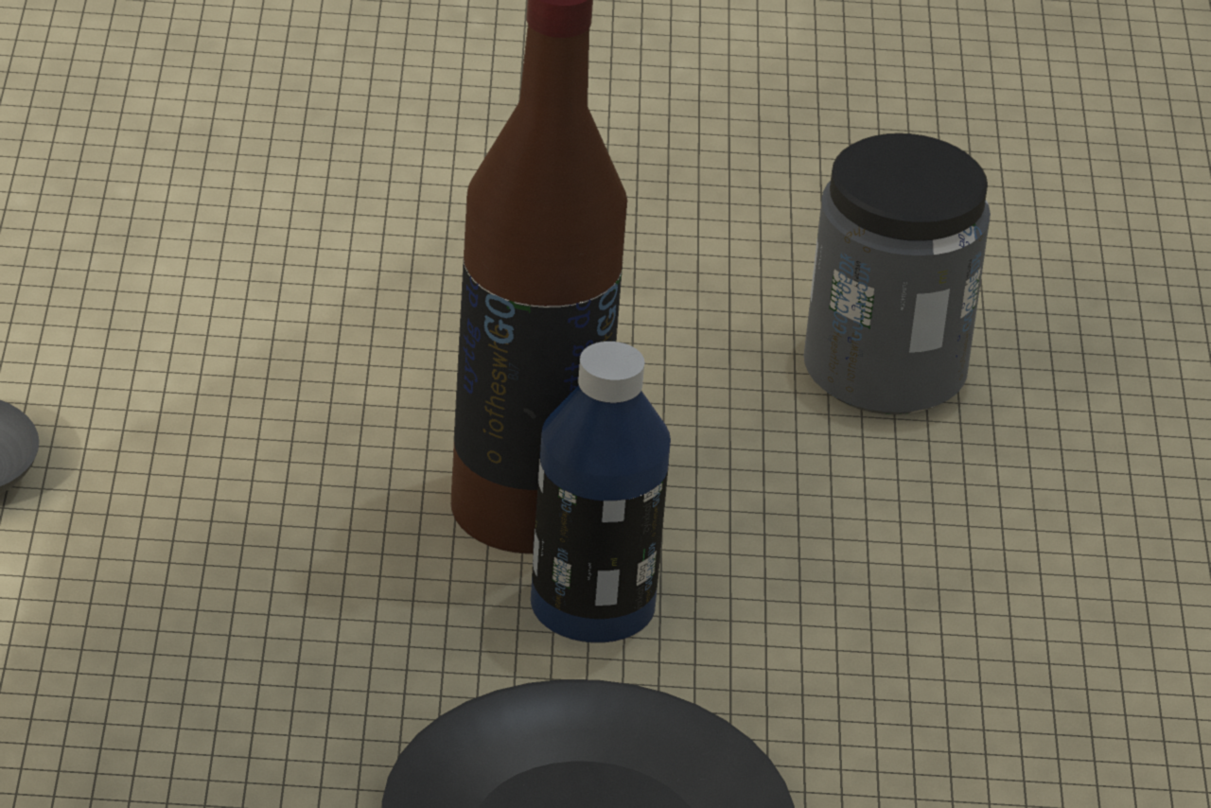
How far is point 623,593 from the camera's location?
198.0 centimetres

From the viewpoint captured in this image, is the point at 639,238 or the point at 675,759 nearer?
the point at 675,759

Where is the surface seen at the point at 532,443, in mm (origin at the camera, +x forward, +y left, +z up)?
(2004, 35, -19)

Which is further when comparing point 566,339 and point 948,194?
point 948,194

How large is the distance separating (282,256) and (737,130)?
289mm

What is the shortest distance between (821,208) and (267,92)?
0.39 m

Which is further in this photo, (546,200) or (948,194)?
(948,194)

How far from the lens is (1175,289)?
7.421 feet

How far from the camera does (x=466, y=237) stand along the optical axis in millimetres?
1967

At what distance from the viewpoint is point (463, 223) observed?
7.445ft

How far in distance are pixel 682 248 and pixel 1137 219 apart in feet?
0.85

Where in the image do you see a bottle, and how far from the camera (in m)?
(601,502), 1.943 m

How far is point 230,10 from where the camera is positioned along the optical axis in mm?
2428

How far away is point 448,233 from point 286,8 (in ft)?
0.80

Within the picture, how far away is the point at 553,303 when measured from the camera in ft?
6.41

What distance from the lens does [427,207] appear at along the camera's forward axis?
89.74 inches

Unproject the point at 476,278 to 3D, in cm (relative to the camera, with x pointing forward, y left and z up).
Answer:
(196.6, 6.1, 5.9)

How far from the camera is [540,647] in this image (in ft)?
6.53
